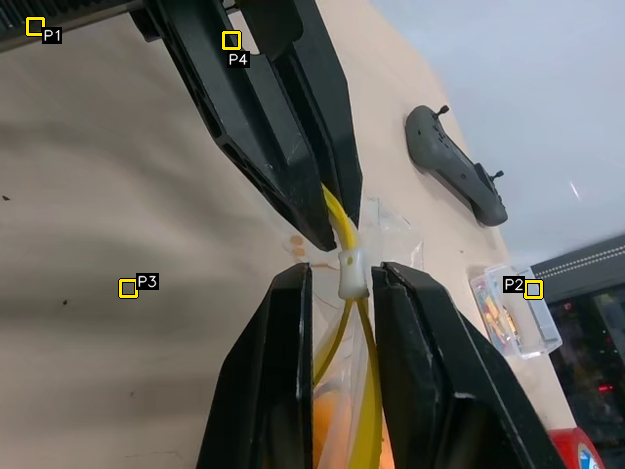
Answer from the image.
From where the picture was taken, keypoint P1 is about 8.6 cm away.
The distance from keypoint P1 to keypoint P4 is 4.6 cm.
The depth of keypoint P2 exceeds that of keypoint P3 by 32.2 cm.
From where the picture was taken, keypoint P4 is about 8.3 cm away.
